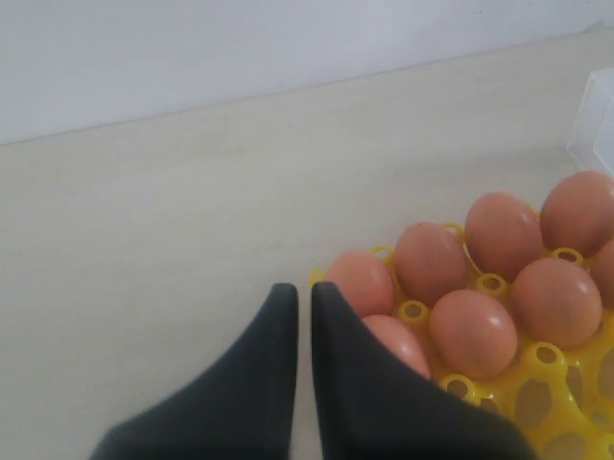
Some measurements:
sensor-to-spot at 295,279 distance	30 cm
the spot at 42,320 depth (from camera)	30 cm
the spot at 585,36 camera distance	49 cm
depth of the spot at 25,378	27 cm
the spot at 552,168 observed depth	35 cm
distance between the spot at 585,36 and the spot at 295,279	42 cm
more remote of the spot at 522,101 and the spot at 147,319	The spot at 522,101
est. distance the spot at 552,168 to the spot at 147,319	30 cm
